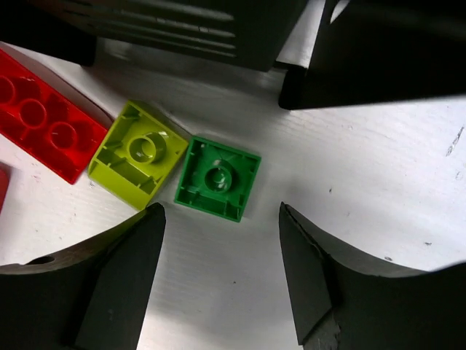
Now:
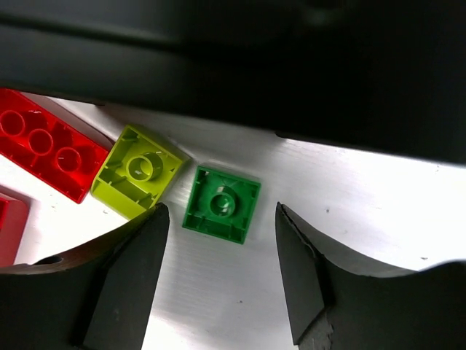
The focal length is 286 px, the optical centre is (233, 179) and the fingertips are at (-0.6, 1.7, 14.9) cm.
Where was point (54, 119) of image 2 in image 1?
[48, 89]
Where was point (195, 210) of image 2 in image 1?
[188, 184]
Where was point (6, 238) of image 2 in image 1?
out of view
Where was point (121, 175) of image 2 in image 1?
[120, 156]
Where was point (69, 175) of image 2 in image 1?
[63, 152]
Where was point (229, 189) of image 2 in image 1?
[226, 163]
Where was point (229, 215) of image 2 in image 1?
[225, 191]
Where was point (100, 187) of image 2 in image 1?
[97, 169]
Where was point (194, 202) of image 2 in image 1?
[187, 175]
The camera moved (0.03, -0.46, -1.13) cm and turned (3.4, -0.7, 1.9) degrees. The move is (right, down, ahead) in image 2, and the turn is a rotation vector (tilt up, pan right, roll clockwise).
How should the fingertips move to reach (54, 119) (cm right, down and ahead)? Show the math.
Same point in image 1: (48, 89)
Lens distortion: small
Corrected for the turn = (48, 89) rotated by (-3.4, 0.7, -1.9) degrees = (53, 114)
Parallax in y = 114 − 119 = -5 px, too small to triangulate
Depth by eye ≈ 13.7 cm
Right of the camera = (x − centre x) × depth / focal length = (54 − 233) × 13.7 / 286 = -8.6 cm
Down from the camera = (y − centre y) × depth / focal length = (119 − 179) × 13.7 / 286 = -2.9 cm
Offset = (right, down, depth) − fingertips = (-8.6, -2.9, 13.7) − (-0.6, 1.7, 14.9) = (-8.0, -4.6, -1.2) cm
If I closed now, would that point be between the fingertips? no
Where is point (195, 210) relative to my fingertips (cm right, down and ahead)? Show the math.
Same point in image 1: (188, 184)
Lens distortion: small
Corrected for the turn = (188, 184) rotated by (-3.4, 0.7, -1.9) degrees = (192, 202)
Parallax in y = 202 − 210 = -8 px, too small to triangulate
Depth by eye ≈ 14.4 cm
Right of the camera = (x − centre x) × depth / focal length = (195 − 233) × 14.4 / 286 = -1.9 cm
Down from the camera = (y − centre y) × depth / focal length = (210 − 179) × 14.4 / 286 = 1.6 cm
Offset = (right, down, depth) − fingertips = (-1.9, 1.6, 14.4) − (-0.6, 1.7, 14.9) = (-1.3, -0.1, -0.5) cm
If I closed now, would that point be between the fingertips? yes
